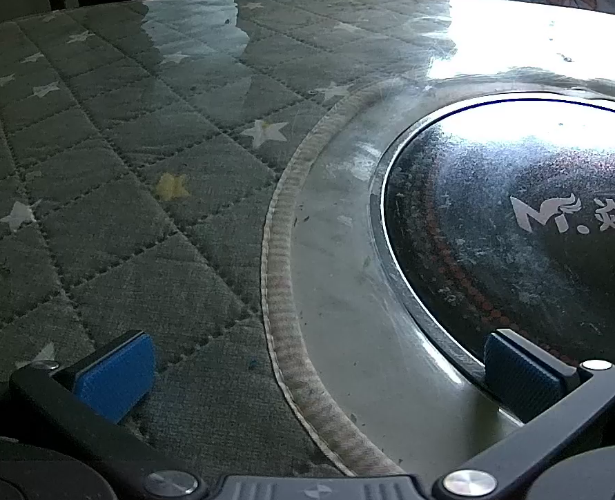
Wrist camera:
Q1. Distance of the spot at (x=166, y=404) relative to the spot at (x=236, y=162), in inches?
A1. 5.1 in

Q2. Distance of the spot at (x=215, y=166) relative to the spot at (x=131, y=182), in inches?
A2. 1.6 in

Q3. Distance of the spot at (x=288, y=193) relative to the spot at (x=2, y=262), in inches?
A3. 5.2 in

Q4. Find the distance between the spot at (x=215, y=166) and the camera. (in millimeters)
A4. 242 mm

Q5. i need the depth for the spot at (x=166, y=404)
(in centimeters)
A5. 14.9 cm

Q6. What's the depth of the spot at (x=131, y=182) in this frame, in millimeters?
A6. 236 mm

